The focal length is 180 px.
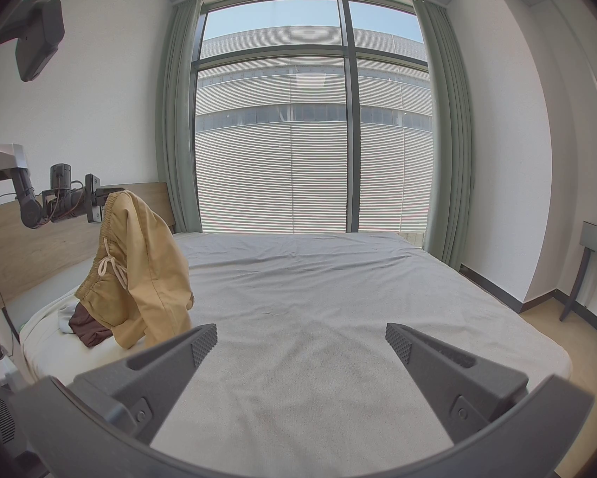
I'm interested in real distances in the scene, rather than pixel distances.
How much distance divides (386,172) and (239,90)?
147.6cm

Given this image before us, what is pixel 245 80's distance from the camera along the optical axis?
1272 millimetres

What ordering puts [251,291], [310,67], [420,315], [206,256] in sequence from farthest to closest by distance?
[310,67], [206,256], [251,291], [420,315]

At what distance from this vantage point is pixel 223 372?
344mm

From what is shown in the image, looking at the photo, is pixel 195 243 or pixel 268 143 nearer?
pixel 195 243

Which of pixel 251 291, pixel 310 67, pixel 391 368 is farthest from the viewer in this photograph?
pixel 310 67

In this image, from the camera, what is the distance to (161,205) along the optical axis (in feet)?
4.357

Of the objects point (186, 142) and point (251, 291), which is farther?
point (186, 142)

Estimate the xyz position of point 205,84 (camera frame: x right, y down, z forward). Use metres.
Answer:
(-0.892, -1.457, 1.285)

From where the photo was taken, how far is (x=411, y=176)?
1.356 m

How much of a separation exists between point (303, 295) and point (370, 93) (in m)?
1.624

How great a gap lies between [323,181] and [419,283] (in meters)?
1.131

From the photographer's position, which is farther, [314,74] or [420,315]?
[314,74]

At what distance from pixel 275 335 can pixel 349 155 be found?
1412 millimetres

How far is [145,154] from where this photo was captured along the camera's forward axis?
1167 millimetres

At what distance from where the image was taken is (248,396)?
29.2cm

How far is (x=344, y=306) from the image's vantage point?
0.567m

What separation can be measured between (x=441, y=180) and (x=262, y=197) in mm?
1530

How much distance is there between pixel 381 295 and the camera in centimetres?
61.2

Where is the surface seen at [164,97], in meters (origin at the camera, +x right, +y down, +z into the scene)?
(-1.190, -1.231, 1.121)

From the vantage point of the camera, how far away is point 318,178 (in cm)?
151.5

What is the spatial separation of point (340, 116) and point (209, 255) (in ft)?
4.884

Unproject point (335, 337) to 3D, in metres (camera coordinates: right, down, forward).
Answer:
(0.097, 0.258, 0.440)
